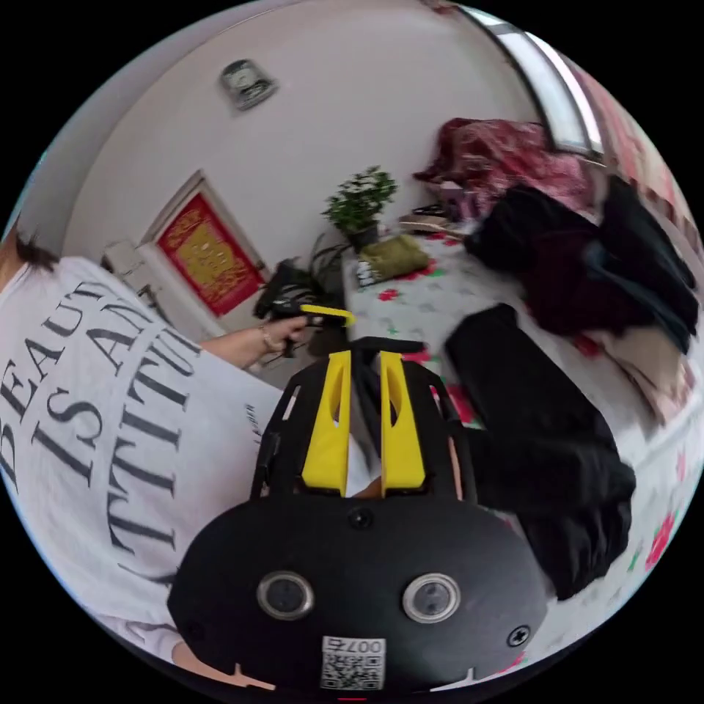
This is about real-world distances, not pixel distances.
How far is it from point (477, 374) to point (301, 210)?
159.1cm

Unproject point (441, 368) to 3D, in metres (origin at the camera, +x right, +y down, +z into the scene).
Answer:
(0.221, 0.025, 0.487)

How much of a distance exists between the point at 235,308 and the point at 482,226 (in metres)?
2.164

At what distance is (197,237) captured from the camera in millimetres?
1365

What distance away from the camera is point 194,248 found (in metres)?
1.424

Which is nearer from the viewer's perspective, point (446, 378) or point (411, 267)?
point (446, 378)

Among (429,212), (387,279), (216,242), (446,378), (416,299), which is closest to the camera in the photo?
(446,378)

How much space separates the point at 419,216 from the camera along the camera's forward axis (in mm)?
1160

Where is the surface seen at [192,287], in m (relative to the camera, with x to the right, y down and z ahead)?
(-1.638, -0.717, 1.647)

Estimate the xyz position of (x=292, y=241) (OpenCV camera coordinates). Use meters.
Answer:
(-0.481, -0.928, 1.449)

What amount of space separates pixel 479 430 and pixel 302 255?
167.2 cm

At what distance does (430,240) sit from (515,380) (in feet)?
3.210

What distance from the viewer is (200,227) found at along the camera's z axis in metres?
1.309

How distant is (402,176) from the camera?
3.836ft

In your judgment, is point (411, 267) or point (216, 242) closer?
point (411, 267)

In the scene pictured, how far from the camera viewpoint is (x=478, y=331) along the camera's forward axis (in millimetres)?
484

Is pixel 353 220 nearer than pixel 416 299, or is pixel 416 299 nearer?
pixel 416 299

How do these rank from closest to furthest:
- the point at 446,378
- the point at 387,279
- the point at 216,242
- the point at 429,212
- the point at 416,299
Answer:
the point at 446,378 → the point at 416,299 → the point at 387,279 → the point at 429,212 → the point at 216,242

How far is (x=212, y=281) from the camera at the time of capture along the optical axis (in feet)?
5.535

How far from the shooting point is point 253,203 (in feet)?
3.920

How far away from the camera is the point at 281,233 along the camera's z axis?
1.396m

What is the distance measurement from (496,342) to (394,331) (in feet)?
1.029

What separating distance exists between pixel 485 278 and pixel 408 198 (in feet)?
3.765
